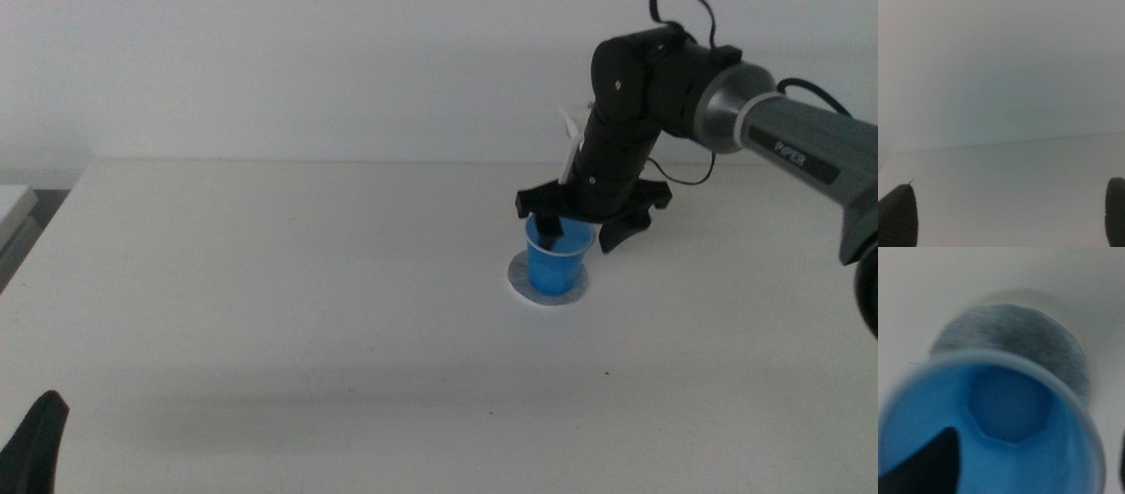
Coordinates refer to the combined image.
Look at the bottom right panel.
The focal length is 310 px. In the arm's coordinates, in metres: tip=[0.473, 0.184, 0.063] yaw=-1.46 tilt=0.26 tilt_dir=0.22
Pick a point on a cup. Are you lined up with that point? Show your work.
Cup: pixel (1008, 411)
Spot straight below the gripper: (1035, 424)
Gap right in the picture: about -0.013 m
Gap up in the picture: about 0.007 m
Picture right, in the arm's axes = (cos(yaw), sin(yaw)) = (cos(-1.46), sin(-1.46)) = (0.111, -0.994)
Picture up, in the arm's axes = (-sin(yaw), cos(yaw)) = (0.994, 0.111)
Move = gap right * picture right + gap up * picture up = -0.013 * (0.111, -0.994) + 0.007 * (0.994, 0.111) = (0.006, 0.014) m
New position = tip + move = (0.473, 0.184) + (0.006, 0.014) = (0.479, 0.198) m
Distance to move = sqrt(0.006^2 + 0.014^2) = 0.015 m
Lined up (within 0.02 m)? 0.015 < 0.02, so yes
